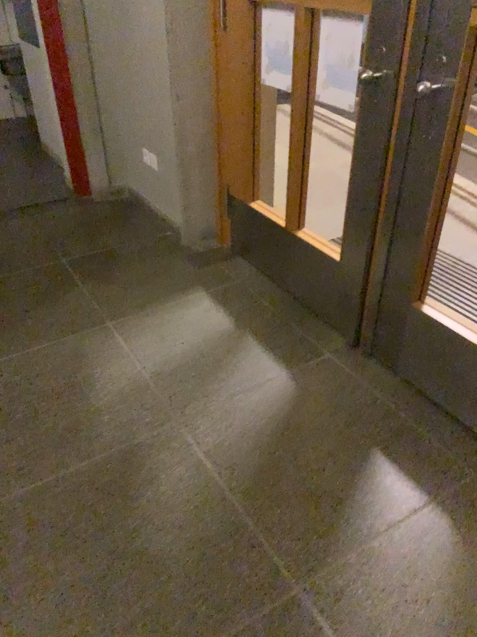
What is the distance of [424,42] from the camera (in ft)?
4.82

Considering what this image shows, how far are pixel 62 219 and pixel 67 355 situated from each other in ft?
4.54

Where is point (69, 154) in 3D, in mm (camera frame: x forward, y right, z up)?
(3330, -1054, 986)

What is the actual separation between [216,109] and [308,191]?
1.33m

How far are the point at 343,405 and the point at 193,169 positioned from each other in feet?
4.92

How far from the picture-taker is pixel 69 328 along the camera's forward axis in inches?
90.7

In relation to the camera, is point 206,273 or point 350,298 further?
point 206,273

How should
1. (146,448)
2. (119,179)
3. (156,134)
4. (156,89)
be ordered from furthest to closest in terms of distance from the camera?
(119,179)
(156,134)
(156,89)
(146,448)

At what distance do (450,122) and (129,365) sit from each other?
4.59ft

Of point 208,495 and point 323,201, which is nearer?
point 208,495

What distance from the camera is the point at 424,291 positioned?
1.85m

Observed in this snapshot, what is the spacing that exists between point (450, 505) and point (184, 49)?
215 cm

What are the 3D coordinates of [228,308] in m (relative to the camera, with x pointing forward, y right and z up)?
(2.42, -0.04, 0.01)

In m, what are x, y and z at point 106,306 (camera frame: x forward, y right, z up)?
(2.44, -0.60, 0.03)

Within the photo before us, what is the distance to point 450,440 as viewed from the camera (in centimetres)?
174

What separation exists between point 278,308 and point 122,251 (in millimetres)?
998

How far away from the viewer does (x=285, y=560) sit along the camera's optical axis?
1415mm

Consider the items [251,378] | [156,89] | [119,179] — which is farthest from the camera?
[119,179]

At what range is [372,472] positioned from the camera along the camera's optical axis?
1.65 m

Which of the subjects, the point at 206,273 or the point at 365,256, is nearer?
the point at 365,256

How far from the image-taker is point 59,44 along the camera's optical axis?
2.94 m

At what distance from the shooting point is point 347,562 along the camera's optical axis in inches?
55.3

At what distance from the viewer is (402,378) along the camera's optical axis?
77.9 inches
